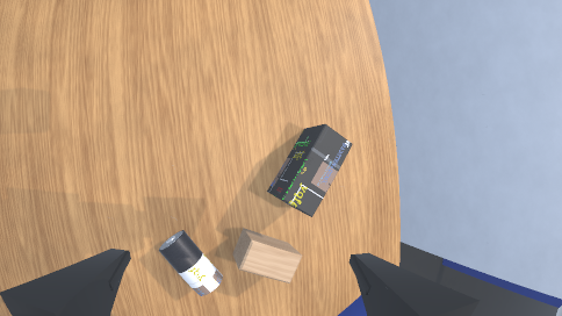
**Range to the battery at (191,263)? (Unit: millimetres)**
Around 195 mm

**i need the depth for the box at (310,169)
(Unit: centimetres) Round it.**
Around 20 cm

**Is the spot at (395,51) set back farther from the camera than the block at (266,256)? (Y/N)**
Y

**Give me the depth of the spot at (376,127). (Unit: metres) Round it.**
Around 0.27 m

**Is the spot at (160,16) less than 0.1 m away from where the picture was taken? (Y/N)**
N

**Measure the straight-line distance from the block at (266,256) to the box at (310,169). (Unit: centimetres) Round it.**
Around 7 cm

